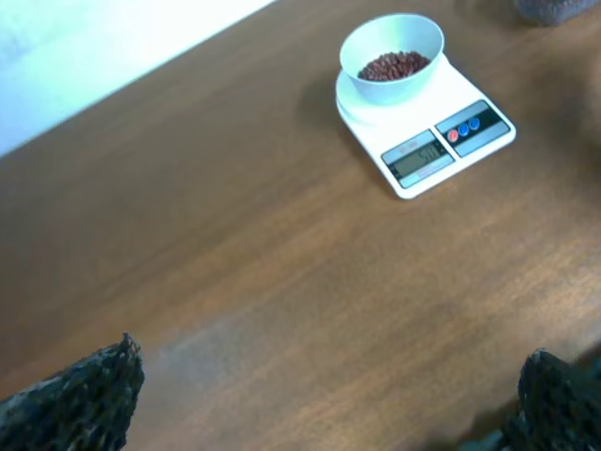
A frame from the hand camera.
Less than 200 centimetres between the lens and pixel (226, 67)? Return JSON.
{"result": true}
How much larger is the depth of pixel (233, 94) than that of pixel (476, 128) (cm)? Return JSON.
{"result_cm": 19.2}
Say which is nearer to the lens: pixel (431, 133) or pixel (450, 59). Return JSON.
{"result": "pixel (431, 133)"}
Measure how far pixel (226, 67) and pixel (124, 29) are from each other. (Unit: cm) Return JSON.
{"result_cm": 17.4}
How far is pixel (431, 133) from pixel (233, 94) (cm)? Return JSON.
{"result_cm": 32.6}
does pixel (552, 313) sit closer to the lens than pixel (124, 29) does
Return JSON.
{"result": true}
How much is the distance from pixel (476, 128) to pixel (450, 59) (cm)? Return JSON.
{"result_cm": 15.0}
